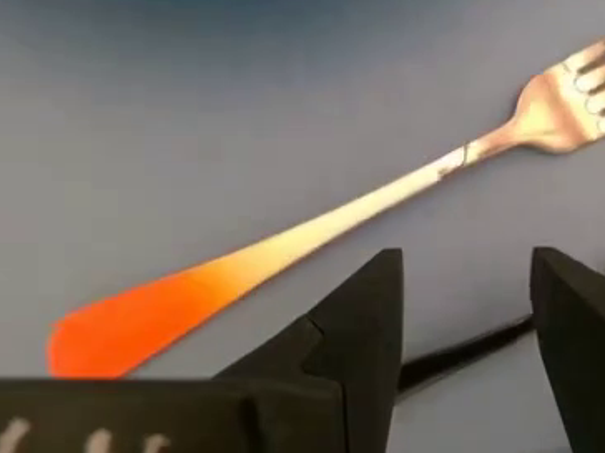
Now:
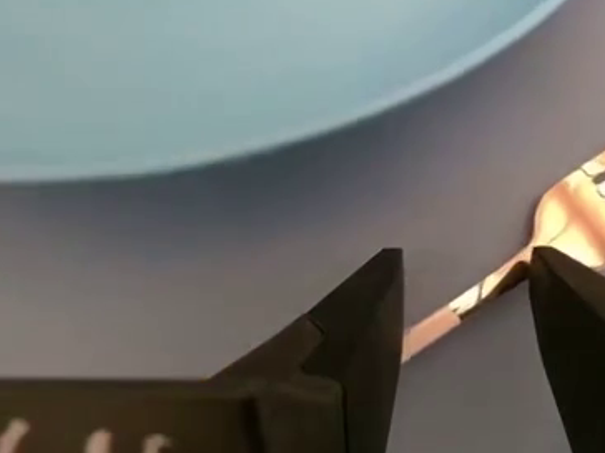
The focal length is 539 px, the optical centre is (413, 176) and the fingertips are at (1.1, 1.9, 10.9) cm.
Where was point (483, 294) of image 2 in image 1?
[467, 159]
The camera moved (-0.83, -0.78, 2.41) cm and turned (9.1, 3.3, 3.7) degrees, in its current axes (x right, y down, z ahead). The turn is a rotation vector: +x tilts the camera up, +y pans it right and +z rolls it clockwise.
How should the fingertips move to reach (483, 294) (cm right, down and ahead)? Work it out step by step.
In image 1: (467, 159)
Lens distortion: small
With the camera's turn undone = (467, 159) rotated by (-9.1, -3.3, -3.7) degrees = (438, 242)
Parallax in y = 242 - 294 = -52 px
Pixels from centre = 242 - 176 = 66 px
Depth = (focal length × move down - pixels from centre × move ahead) / parallax = (539 × (-0.78) - 66 × 2.41) / (-52) = (-420.42 - 159.06) / (-52) = -579.48 / (-52) = 11.1 cm
Right of the camera = (x - centre x) × depth / focal length = (483 - 413) × 11.1 / 539 = 1.4 cm
Down from the camera = (y - centre y) × depth / focal length = (294 - 176) × 11.1 / 539 = 2.4 cm
Offset = (right, down, depth) - fingertips = (1.4, 2.4, 11.1) - (1.1, 1.9, 10.9) = (0.3, 0.5, 0.2) cm
Would the fingertips close on that exact spot? yes
